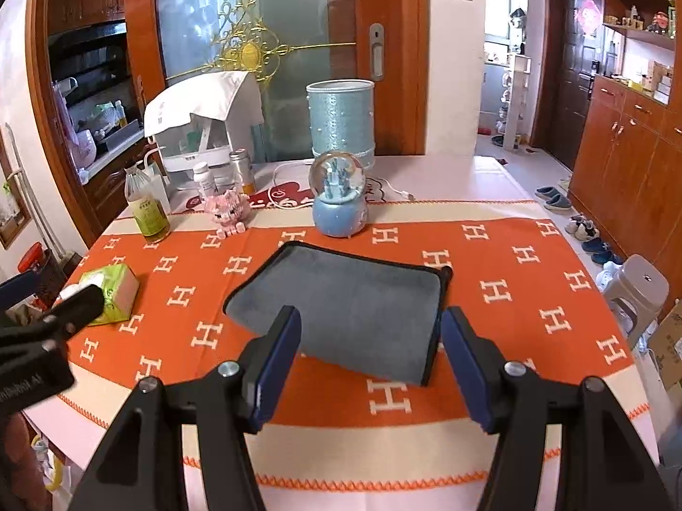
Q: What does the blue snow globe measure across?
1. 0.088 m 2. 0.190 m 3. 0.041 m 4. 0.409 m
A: 1. 0.088 m
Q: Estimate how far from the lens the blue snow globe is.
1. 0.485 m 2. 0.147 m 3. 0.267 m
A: 1. 0.485 m
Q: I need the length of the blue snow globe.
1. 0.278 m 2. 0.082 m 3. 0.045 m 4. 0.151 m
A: 4. 0.151 m
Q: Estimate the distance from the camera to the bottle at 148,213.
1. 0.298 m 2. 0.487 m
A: 2. 0.487 m
